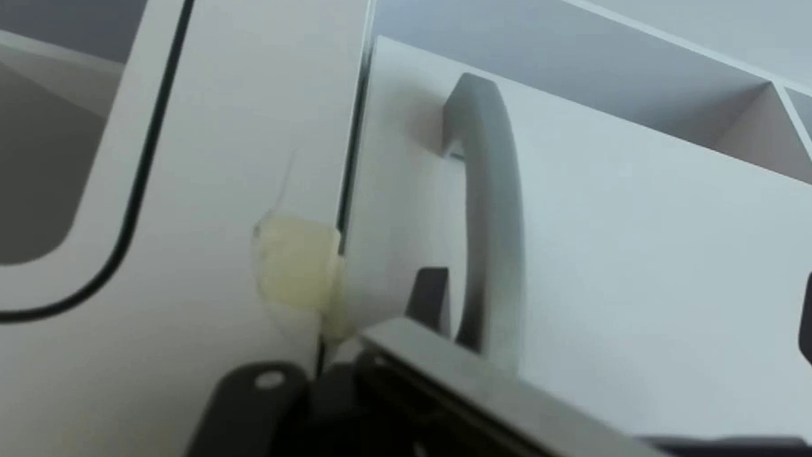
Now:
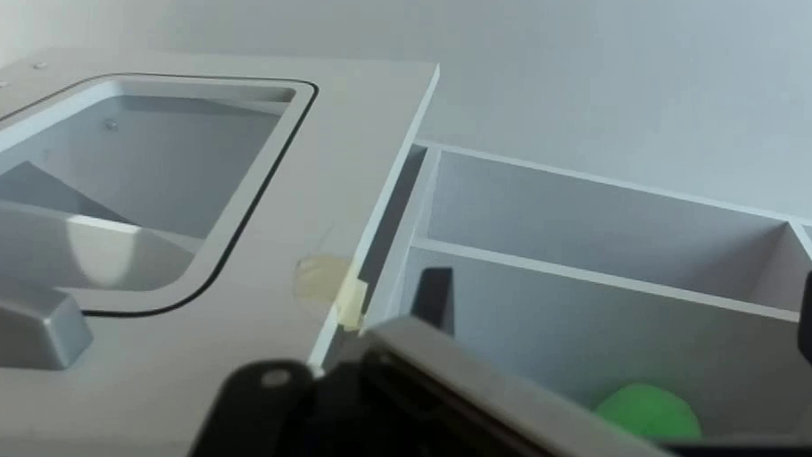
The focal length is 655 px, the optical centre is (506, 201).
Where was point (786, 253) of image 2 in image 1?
[765, 117]
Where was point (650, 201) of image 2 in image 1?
[636, 38]
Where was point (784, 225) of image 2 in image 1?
[766, 85]
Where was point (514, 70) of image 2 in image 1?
out of view
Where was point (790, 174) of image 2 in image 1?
[772, 20]
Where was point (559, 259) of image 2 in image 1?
hidden
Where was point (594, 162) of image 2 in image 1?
out of view
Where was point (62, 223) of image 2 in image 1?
out of view
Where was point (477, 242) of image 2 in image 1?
hidden
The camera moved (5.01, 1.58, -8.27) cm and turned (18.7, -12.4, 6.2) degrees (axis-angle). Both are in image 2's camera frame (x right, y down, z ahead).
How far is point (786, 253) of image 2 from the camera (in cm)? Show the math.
Match in image 1: (765, 117)
Lens distortion: small
With the camera's turn undone = (765, 117) rotated by (-18.7, 12.4, -6.2) degrees = (950, 296)
Shift in x = 950 − 786 = 164 px
Pixels from centre = 950 − 506 = 444 px
Depth = (focal length × move right − pixels from centre × move ahead) / shift = (655 × 5.01 − 444 × (-8.27)) / 164 = (3281.55 − (-3671.88)) / 164 = 6953.43 / 164 = 42.4 cm
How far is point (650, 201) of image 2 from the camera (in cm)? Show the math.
Match in image 1: (636, 38)
Lens distortion: small
With the camera's turn undone = (636, 38) rotated by (-18.7, 12.4, -6.2) degrees = (779, 231)
Shift in x = 779 − 650 = 129 px
Pixels from centre = 779 − 506 = 273 px
Depth = (focal length × move right − pixels from centre × move ahead) / shift = (655 × 5.01 − 273 × (-8.27)) / 129 = (3281.55 − (-2257.71)) / 129 = 5539.26 / 129 = 42.9 cm
